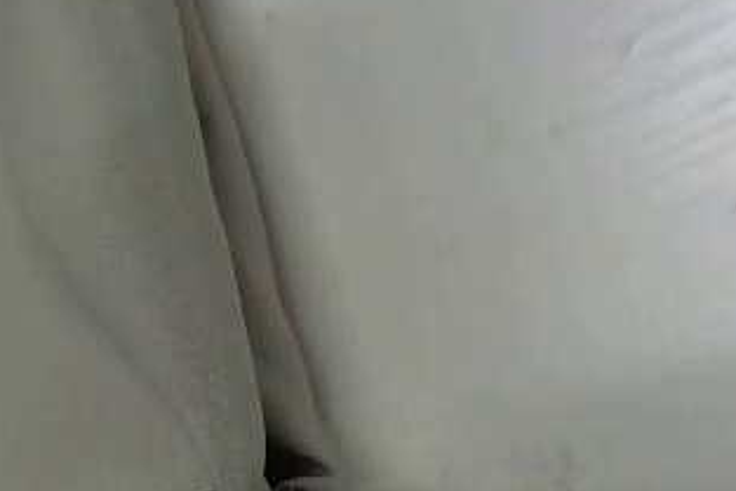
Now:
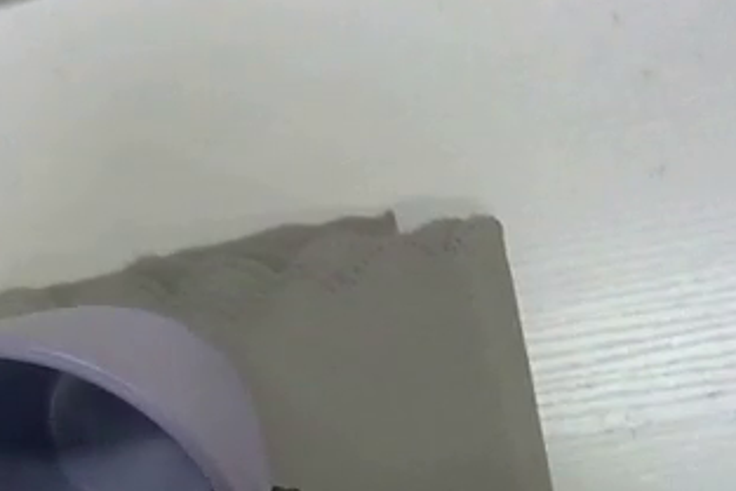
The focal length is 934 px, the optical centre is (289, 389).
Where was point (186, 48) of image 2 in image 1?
out of view
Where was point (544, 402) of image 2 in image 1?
out of view
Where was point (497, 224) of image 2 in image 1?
out of view
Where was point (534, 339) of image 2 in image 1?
out of view
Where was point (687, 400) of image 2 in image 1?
out of view
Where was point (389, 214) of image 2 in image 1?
out of view
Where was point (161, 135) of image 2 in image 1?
out of view
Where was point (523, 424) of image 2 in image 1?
out of view
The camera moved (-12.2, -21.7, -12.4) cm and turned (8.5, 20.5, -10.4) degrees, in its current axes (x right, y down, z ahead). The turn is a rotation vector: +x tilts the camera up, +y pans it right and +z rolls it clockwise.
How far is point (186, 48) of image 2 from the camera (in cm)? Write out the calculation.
Match in image 1: out of view, so can't triangulate
Depth ≈ 32.9 cm
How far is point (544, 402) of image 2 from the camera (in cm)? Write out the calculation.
Match in image 1: out of view, so can't triangulate
Depth ≈ 29.4 cm
